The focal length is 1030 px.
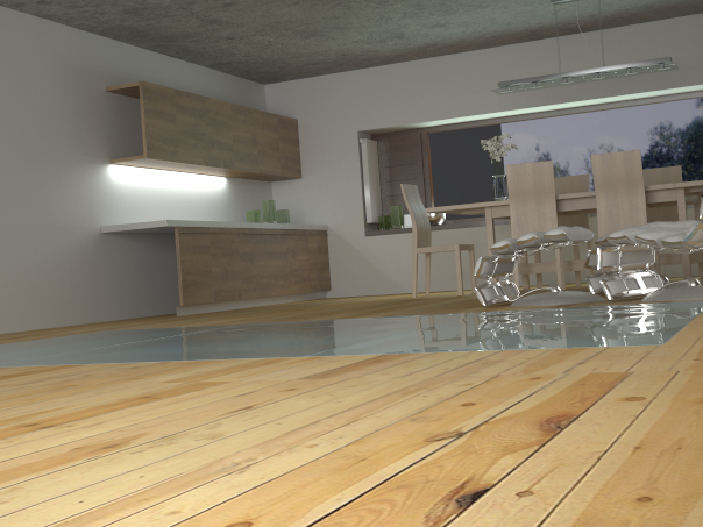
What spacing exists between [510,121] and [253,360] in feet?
26.5

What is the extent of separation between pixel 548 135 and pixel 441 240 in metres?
1.55

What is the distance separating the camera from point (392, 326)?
4.80m

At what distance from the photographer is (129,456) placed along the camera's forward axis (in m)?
1.59

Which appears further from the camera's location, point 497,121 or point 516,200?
point 497,121

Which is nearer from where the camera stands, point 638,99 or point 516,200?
point 516,200

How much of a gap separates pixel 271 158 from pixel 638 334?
7.77m

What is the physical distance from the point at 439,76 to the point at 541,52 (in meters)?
1.07

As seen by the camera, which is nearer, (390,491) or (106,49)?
(390,491)

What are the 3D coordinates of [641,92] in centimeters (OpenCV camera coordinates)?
(278, -164, 1008)

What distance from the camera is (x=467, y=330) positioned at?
13.4ft

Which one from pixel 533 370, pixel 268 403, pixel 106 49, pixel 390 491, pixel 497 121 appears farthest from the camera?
pixel 497 121

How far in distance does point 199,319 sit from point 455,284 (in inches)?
156

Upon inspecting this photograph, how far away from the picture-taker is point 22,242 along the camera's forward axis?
25.1ft

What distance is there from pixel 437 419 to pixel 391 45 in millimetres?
8693

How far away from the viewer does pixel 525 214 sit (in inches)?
322

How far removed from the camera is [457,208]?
8.56 m

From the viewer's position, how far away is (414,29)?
9.53 metres

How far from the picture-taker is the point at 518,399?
1975 mm

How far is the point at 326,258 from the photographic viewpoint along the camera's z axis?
11285mm

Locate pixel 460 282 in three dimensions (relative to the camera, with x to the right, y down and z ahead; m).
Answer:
(0.93, 0.16, 8.96)

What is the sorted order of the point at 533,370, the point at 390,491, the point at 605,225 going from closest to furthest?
the point at 390,491, the point at 533,370, the point at 605,225

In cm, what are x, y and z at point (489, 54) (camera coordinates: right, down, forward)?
(140, -214, 1063)
